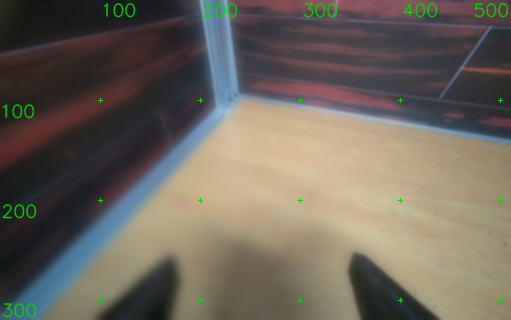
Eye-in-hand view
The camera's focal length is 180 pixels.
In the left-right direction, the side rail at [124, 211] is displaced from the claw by 7 inches to the left.
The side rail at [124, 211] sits 10 inches from the camera.
